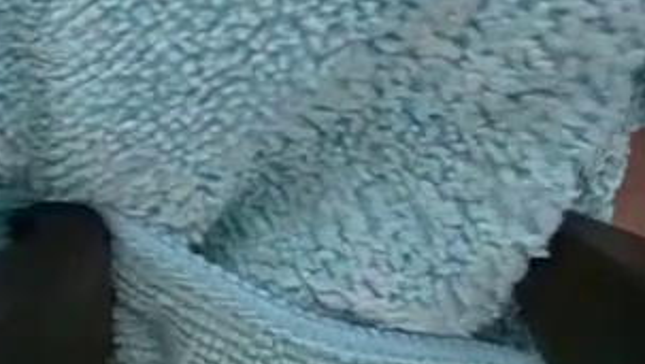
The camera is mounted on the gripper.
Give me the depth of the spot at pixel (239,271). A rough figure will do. 9 cm
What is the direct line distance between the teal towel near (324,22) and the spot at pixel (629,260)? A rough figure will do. 4 cm
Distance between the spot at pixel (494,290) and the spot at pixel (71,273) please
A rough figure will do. 5 cm
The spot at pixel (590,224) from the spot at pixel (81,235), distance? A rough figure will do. 7 cm
